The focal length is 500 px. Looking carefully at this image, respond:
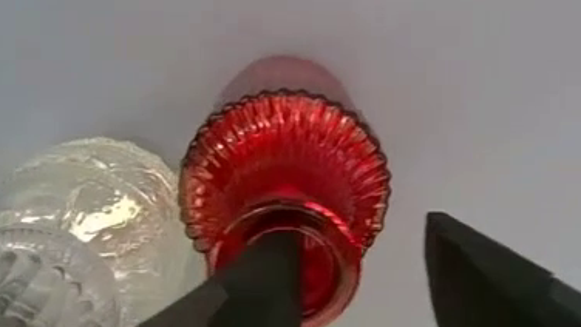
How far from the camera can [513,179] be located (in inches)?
8.53

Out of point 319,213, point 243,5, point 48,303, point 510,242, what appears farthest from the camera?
point 510,242

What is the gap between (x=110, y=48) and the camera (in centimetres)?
20.1

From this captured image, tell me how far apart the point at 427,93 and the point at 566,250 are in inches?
4.05

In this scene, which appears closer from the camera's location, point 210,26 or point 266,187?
point 266,187

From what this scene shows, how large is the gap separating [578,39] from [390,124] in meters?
0.084

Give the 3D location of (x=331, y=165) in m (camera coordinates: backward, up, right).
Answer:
(-0.111, 0.000, 0.009)

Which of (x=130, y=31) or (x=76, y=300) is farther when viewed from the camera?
(x=130, y=31)

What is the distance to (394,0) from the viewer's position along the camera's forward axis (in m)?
0.193

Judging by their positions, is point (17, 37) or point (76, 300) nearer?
point (76, 300)

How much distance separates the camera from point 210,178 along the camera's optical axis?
4.45 inches

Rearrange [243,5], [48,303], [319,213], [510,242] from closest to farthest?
[319,213]
[48,303]
[243,5]
[510,242]

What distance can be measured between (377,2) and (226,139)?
0.364 ft

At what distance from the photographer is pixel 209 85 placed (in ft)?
0.674

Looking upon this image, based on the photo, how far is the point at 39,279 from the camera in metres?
0.148

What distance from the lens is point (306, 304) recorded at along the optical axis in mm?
97

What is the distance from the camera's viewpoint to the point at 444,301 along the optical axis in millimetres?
92

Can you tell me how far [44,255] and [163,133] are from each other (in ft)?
0.242

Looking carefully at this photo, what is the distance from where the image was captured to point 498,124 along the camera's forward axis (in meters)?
0.209

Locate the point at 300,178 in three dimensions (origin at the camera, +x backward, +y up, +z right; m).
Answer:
(-0.108, -0.003, 0.002)

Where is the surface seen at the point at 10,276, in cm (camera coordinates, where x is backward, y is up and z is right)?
(-14.8, -3.2, -8.0)

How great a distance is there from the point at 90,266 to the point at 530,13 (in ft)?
0.611
